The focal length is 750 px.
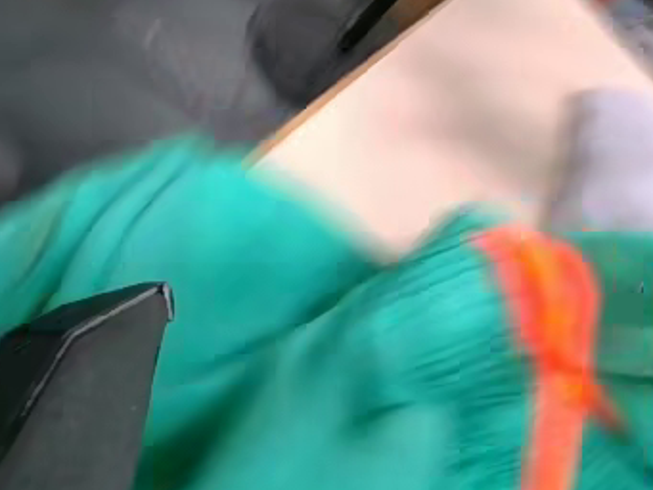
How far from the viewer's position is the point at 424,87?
32.3 centimetres

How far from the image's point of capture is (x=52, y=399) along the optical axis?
0.237 ft

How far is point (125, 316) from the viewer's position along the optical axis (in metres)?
0.09

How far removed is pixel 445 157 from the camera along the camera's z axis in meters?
0.30

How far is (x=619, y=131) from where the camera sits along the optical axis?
0.40 m

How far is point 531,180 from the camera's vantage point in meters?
0.33

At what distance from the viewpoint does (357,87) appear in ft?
0.96

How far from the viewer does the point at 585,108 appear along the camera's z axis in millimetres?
403

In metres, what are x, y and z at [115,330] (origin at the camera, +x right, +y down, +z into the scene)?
(-0.024, 0.010, 0.089)

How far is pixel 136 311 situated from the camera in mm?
96
